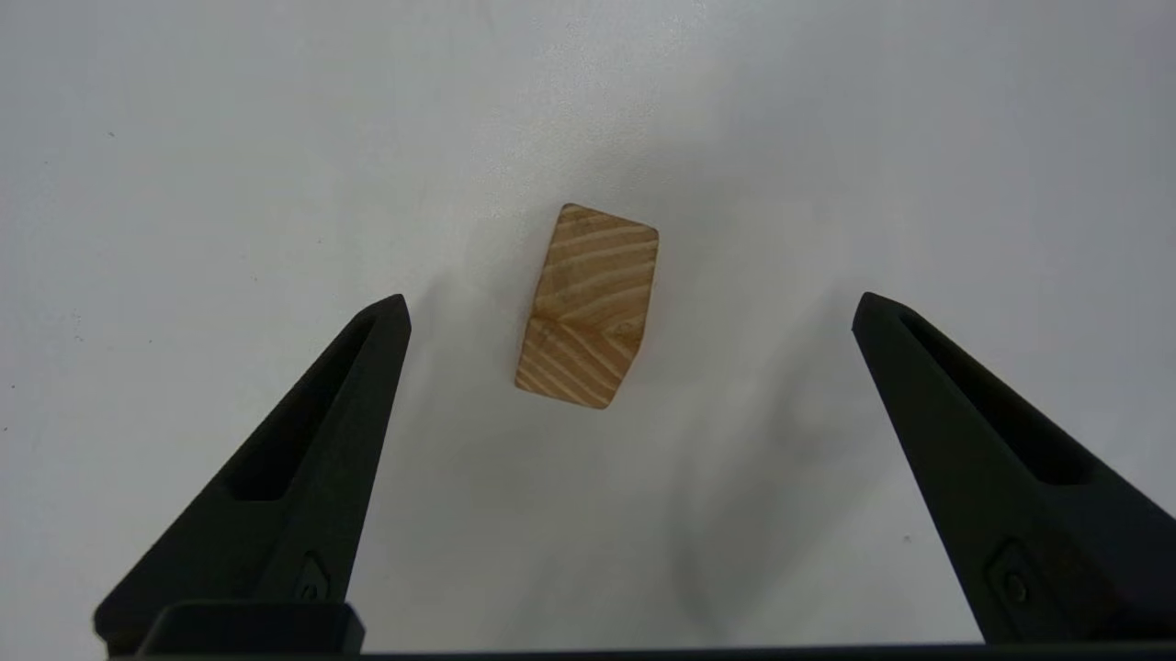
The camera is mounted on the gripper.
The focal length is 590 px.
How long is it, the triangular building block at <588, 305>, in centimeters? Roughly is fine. 5cm
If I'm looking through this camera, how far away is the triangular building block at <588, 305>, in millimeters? 129mm
